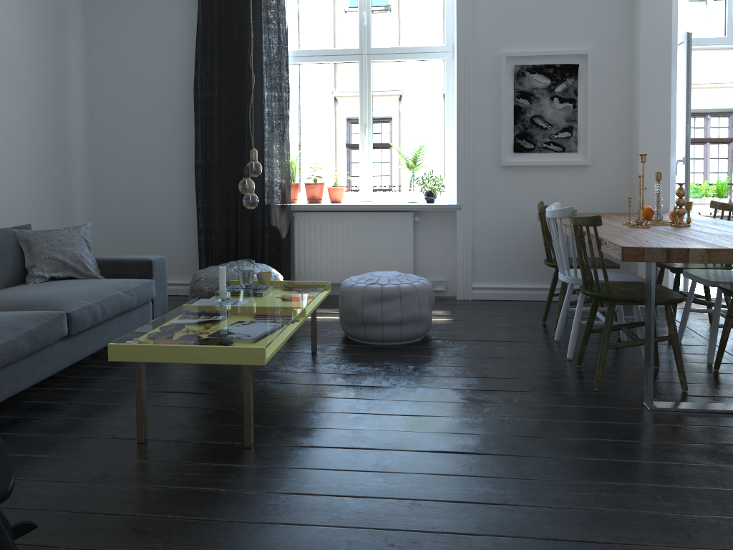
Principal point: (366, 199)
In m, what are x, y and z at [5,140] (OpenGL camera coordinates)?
(-2.50, 0.41, -4.36)

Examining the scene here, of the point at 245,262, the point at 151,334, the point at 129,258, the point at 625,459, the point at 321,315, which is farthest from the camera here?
the point at 151,334

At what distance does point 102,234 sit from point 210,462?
12.0 feet

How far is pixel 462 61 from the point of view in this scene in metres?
4.98

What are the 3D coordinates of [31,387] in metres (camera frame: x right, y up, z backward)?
(-1.63, -0.91, -3.06)

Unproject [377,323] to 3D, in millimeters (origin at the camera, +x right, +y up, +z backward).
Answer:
(66, -732, -3735)

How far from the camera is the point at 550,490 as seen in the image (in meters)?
2.04

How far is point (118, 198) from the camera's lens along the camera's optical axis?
17.7ft

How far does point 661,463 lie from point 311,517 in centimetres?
125

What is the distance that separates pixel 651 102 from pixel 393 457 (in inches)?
139

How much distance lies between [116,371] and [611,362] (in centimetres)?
263

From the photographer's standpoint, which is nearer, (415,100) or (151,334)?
(415,100)

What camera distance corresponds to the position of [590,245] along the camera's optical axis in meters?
2.99

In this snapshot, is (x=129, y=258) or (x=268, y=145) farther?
(x=268, y=145)

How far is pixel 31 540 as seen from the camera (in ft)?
5.84

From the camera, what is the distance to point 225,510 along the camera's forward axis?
1.92m

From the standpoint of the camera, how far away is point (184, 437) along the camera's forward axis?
2465 mm

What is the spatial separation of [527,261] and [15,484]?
12.6 feet

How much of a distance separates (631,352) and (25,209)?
4170 millimetres

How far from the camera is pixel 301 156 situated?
5687mm

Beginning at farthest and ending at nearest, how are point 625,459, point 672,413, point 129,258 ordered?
point 129,258
point 672,413
point 625,459

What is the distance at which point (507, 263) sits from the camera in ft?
16.5

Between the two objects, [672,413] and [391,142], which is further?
[391,142]
